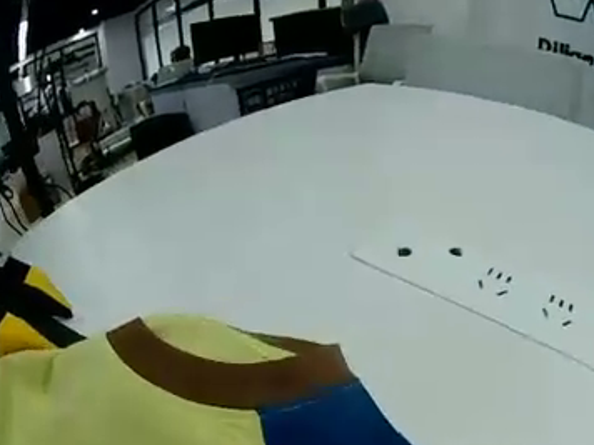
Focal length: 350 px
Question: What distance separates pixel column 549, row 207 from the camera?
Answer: 9.9 in

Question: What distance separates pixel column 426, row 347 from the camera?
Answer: 6.0 in

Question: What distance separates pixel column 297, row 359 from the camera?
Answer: 5.6 in

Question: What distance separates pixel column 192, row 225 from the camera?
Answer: 11.8 in

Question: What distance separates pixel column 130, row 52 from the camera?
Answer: 220.5 in

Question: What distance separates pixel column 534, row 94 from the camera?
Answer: 25.3 in

